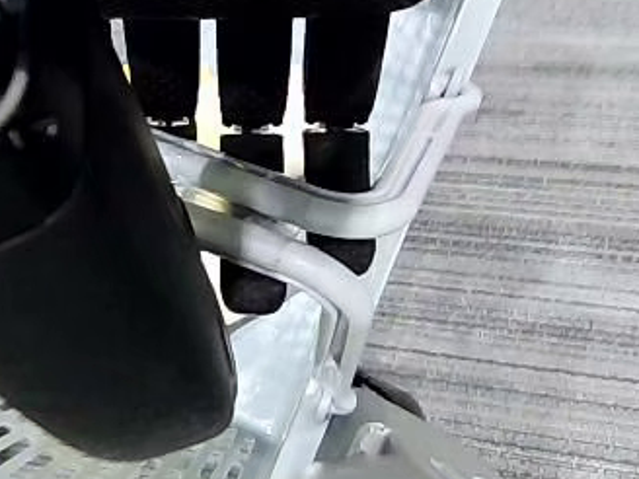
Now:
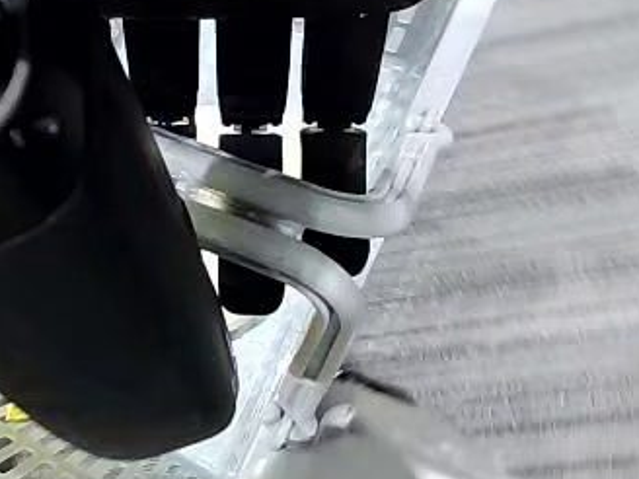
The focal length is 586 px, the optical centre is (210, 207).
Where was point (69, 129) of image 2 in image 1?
on the gripper
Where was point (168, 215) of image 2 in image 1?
on the gripper
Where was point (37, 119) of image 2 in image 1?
on the gripper
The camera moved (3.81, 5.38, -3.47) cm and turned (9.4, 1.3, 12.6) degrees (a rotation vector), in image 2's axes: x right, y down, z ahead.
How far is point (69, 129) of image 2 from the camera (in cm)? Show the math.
Same point in image 1: it moves with the camera, so can't triangulate
Depth ≈ 4.9 cm
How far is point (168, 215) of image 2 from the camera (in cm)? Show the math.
Same point in image 1: it moves with the camera, so can't triangulate
Depth ≈ 6.1 cm
